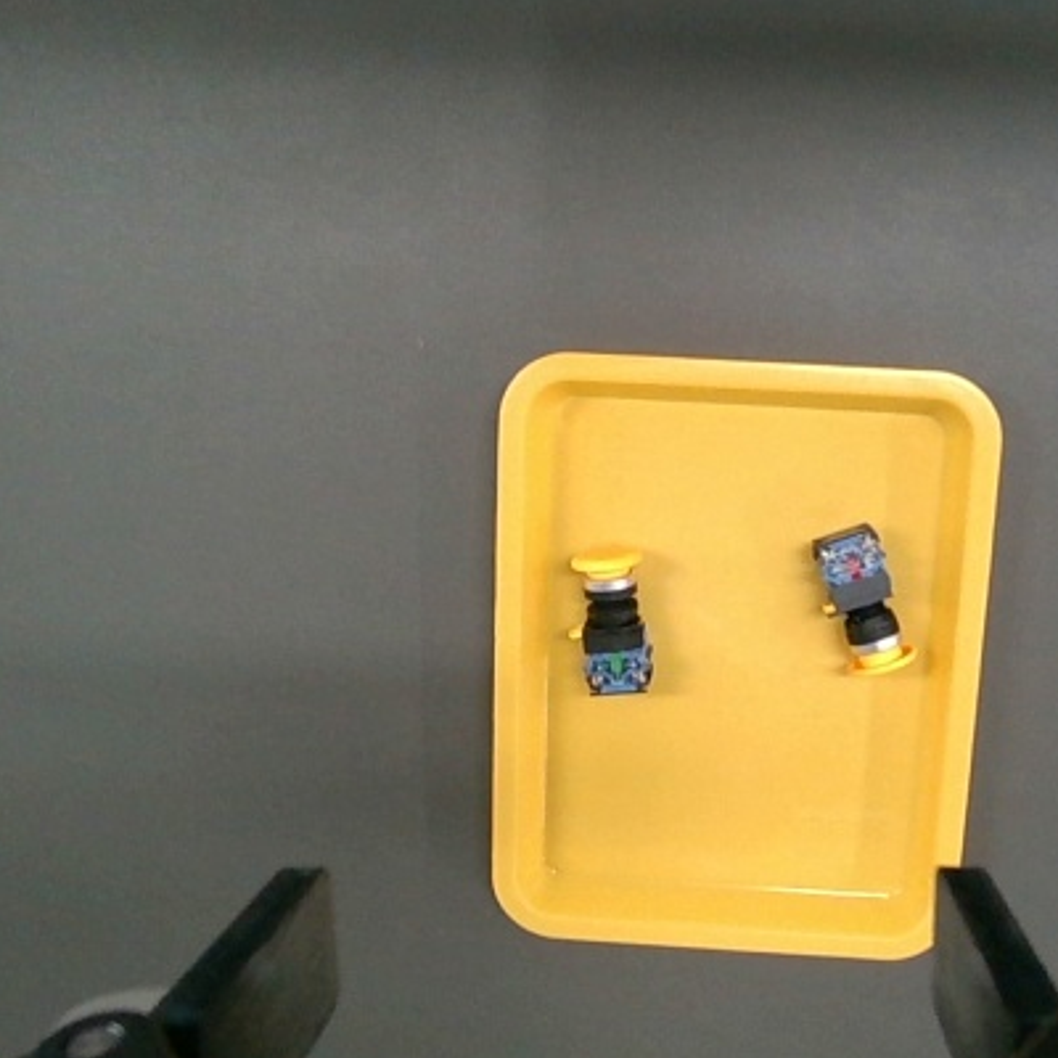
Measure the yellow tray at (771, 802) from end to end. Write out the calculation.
Physical span ≈ 33.1 cm
Opposite edges: (724, 947), (754, 363)
Span in the image = √((754 - 724)² + (947 - 363)²) = 585 px
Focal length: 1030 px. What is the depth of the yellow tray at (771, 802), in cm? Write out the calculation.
Depth = focal length · physical span / span in the image = 1030 · 33.1 / 585 = 58.3 cm
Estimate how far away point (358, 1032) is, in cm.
63.8
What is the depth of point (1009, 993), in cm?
11.4
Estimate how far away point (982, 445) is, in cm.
53.2
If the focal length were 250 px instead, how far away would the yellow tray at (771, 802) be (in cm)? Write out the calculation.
Depth = focal length · physical span / span in the image = 250 · 33.1 / 585 = 14.1 cm
